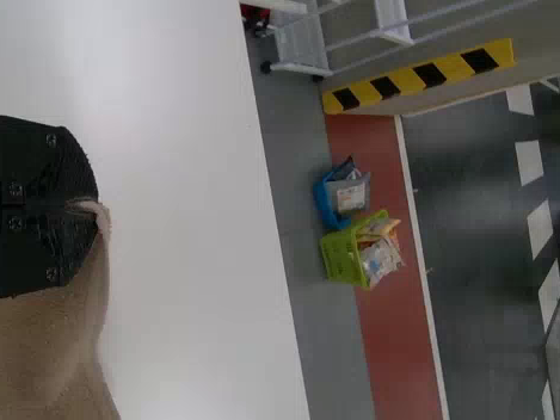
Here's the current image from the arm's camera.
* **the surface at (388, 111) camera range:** 8.3 ft
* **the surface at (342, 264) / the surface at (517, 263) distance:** 12.9 ft
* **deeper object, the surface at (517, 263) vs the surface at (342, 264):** the surface at (517, 263)
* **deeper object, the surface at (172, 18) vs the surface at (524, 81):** the surface at (524, 81)
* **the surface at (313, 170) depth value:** 6.8 ft
